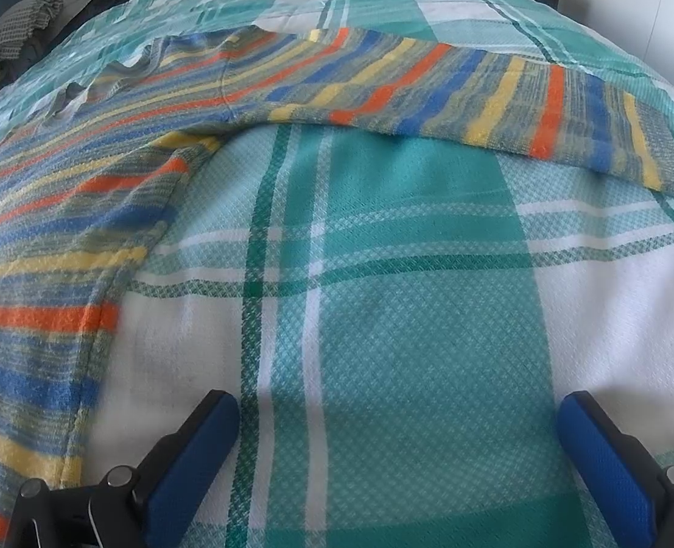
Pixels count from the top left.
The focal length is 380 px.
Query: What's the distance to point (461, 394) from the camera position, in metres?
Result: about 0.090 m
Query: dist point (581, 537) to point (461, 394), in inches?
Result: about 2.1 in
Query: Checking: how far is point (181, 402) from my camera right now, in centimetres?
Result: about 9.8 cm
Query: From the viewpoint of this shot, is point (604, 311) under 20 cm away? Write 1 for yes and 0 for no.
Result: 1
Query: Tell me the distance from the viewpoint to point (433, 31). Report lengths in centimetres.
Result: about 25.1 cm
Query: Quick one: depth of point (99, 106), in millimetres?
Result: about 254 mm
